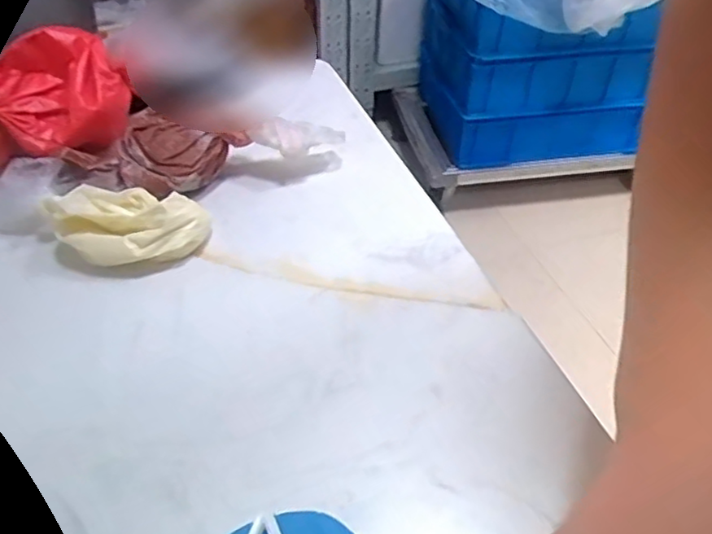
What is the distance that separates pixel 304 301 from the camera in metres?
0.373

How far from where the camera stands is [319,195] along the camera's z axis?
45.6 cm

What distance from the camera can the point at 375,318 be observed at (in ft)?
1.192

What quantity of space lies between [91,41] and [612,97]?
4.898 feet

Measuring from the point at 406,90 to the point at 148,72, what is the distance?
0.782 m

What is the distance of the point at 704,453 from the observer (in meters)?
0.198

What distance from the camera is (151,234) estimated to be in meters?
0.379

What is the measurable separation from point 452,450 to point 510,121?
4.857 ft

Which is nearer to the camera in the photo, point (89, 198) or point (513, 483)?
point (513, 483)

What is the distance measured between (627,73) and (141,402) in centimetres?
158.6

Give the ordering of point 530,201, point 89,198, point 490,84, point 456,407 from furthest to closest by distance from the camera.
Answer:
point 530,201 > point 490,84 > point 89,198 > point 456,407

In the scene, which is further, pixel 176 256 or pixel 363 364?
pixel 176 256

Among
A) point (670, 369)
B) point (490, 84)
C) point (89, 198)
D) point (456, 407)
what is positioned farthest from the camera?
point (490, 84)

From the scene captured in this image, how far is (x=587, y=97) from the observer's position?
1.651 metres

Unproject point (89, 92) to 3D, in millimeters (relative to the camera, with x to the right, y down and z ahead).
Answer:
(-182, -119, 442)

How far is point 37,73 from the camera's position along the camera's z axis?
17.86 inches

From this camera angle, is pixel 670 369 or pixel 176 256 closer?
pixel 670 369

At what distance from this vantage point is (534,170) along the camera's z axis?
5.893 ft

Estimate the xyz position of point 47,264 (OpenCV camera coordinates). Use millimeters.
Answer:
(-187, -2, 391)

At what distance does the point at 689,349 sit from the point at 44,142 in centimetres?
41.3

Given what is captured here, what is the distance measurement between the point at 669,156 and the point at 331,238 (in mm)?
208

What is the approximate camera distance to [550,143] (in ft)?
5.721

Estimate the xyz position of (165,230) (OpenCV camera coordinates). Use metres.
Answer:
(-0.112, -0.021, 0.380)
